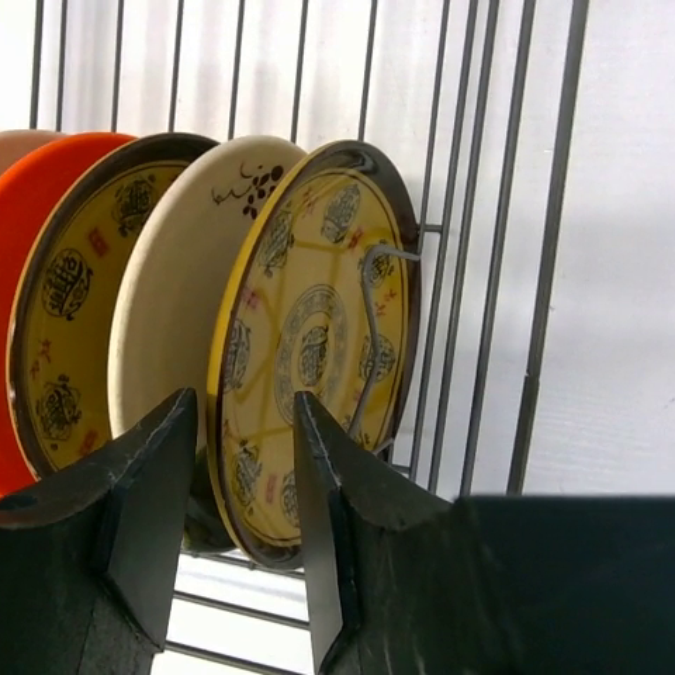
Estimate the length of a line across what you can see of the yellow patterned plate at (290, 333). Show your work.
Actual size: about 13.8 cm
Edges: (277, 567), (348, 141)
Apparent size = sqrt((348 - 277)^2 + (567 - 141)^2) = 432 px
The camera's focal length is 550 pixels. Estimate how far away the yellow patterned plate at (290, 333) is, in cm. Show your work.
Distance = focal length * actual size / apparent size = 550 * 13.8 / 432 = 17.6 cm
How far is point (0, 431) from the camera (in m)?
0.17
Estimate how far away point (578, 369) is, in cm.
25.1
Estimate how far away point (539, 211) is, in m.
0.25
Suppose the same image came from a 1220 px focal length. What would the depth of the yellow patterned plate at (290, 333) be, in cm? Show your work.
Distance = focal length * actual size / apparent size = 1220 * 13.8 / 432 = 39.0 cm
